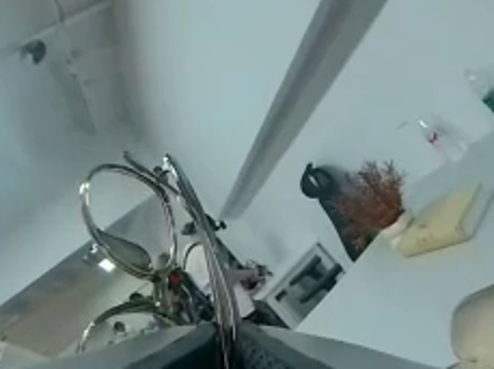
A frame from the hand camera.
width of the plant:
20.2 centimetres
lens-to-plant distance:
81.3 centimetres
